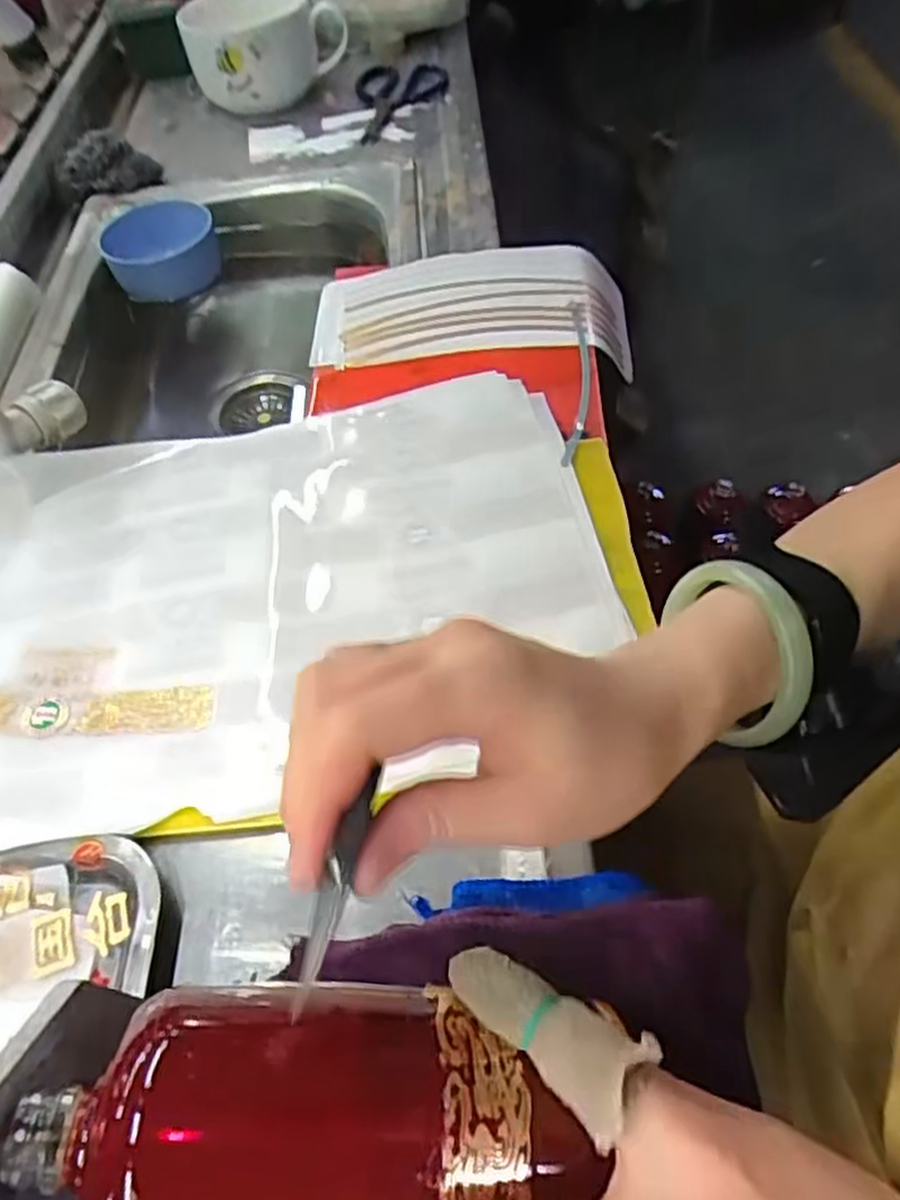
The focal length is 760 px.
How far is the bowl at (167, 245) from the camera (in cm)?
73.8
